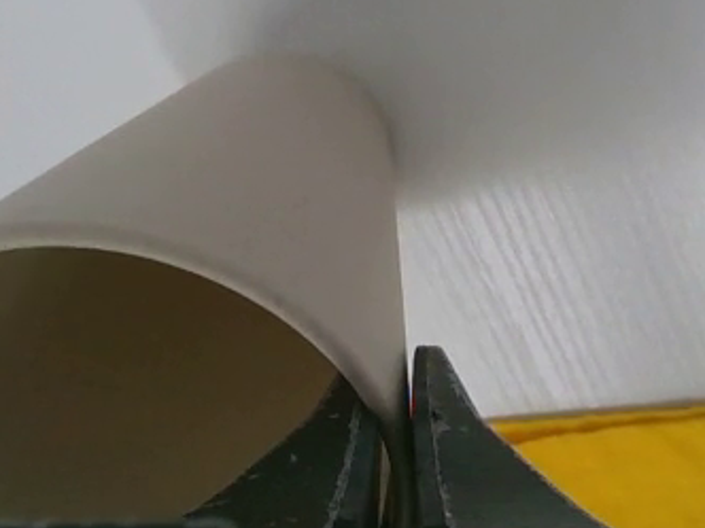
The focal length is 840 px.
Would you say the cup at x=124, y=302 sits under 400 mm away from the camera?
Yep.
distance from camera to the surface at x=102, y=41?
265 mm.
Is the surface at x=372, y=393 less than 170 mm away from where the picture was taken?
Yep.
